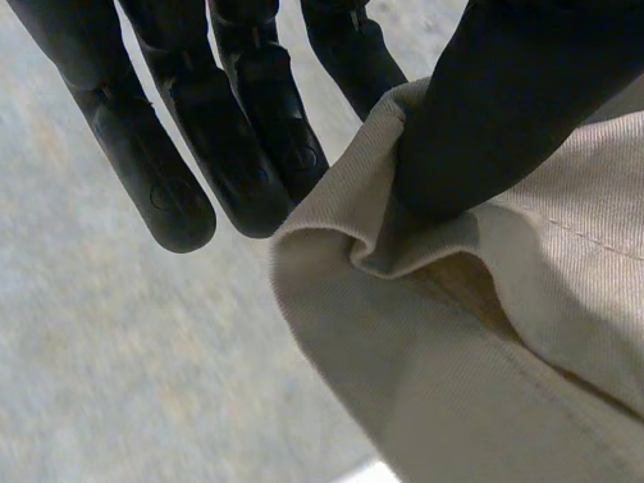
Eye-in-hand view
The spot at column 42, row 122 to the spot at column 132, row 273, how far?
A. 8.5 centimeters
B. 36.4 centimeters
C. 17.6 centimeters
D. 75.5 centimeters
C. 17.6 centimeters
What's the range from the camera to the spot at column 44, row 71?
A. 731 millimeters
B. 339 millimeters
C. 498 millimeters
C. 498 millimeters
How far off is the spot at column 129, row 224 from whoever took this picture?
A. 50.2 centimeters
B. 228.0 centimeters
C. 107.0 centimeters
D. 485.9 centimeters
A. 50.2 centimeters
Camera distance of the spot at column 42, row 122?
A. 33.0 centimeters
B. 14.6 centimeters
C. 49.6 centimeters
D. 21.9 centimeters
C. 49.6 centimeters
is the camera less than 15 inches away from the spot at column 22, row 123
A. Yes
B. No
B. No
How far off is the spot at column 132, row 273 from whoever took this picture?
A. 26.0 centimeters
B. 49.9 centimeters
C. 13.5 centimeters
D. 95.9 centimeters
B. 49.9 centimeters
